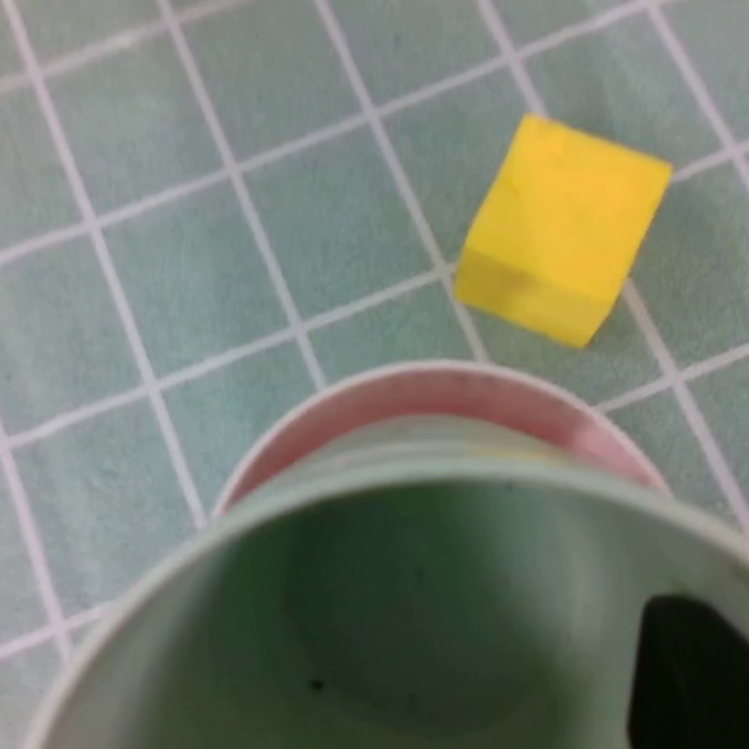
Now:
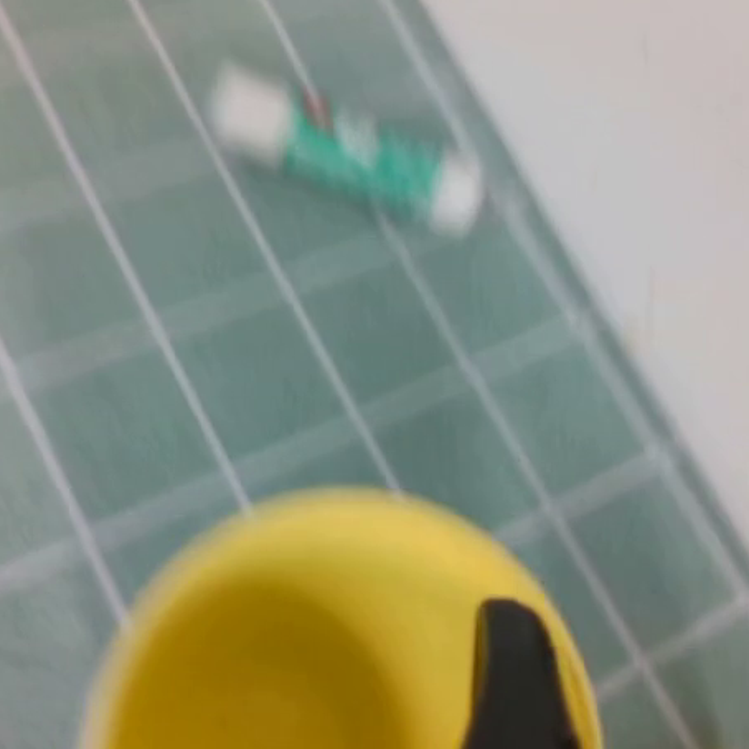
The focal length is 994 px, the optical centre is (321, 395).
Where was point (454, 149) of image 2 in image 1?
out of view
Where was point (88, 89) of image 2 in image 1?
out of view
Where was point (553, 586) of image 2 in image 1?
out of view
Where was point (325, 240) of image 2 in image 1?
out of view
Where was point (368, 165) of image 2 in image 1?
out of view
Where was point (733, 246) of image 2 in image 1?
out of view
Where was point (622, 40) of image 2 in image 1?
out of view
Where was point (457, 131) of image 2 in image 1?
out of view
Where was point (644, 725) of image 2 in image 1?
out of view
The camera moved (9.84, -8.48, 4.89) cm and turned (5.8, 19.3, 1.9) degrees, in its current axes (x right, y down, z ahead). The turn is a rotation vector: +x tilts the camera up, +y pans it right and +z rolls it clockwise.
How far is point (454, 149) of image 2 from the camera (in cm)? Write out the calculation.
Match in image 1: out of view, so can't triangulate
Estimated depth: about 33.7 cm
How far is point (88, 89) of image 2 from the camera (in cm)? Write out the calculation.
Match in image 1: out of view, so can't triangulate
Estimated depth: about 30.8 cm
